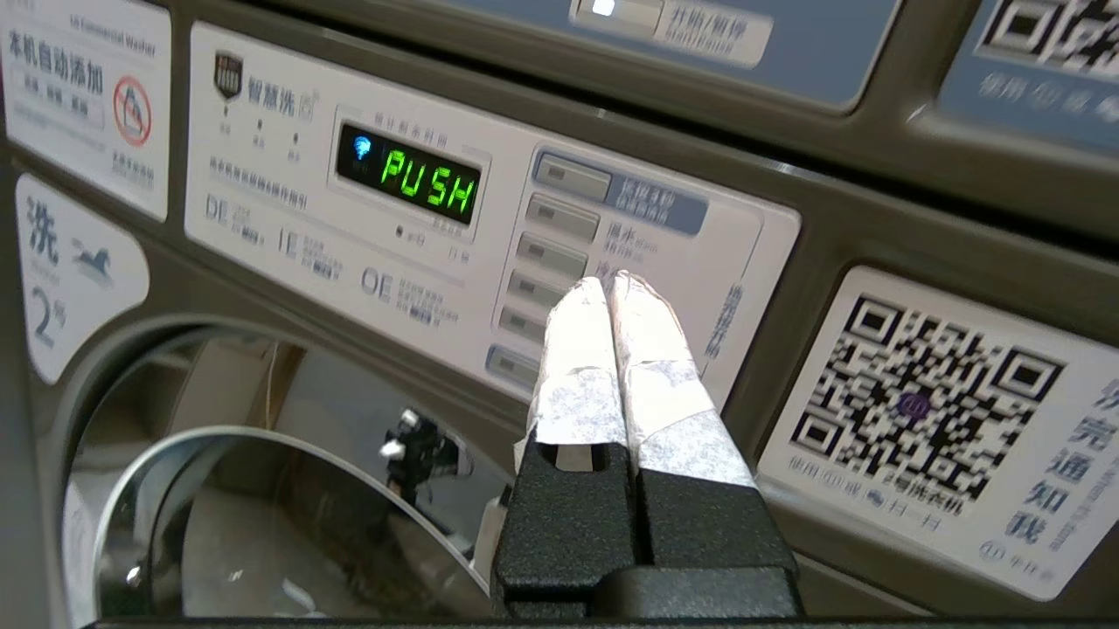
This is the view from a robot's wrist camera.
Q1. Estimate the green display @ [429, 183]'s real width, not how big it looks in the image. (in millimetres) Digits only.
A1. 22

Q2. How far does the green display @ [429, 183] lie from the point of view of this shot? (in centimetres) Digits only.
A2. 23.2

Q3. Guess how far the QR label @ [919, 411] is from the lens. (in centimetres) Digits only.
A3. 19.2

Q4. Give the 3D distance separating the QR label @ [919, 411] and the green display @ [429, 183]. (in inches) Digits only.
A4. 7.9

